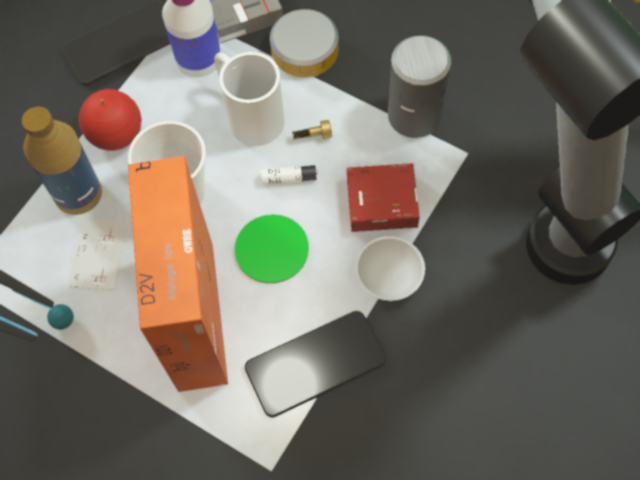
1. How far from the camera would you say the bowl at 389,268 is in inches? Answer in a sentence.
Its depth is about 42.2 inches.
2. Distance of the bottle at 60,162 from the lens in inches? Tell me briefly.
Close to 39.8 inches.
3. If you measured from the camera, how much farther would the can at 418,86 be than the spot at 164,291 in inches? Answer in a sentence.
The can at 418,86 is farther by 7.7 inches.
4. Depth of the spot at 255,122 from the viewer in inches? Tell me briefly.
About 43.3 inches.
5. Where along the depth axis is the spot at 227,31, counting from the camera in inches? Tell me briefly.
Roughly 47.1 inches from the viewpoint.
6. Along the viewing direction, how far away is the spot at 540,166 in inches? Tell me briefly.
Somewhere near 44.3 inches.
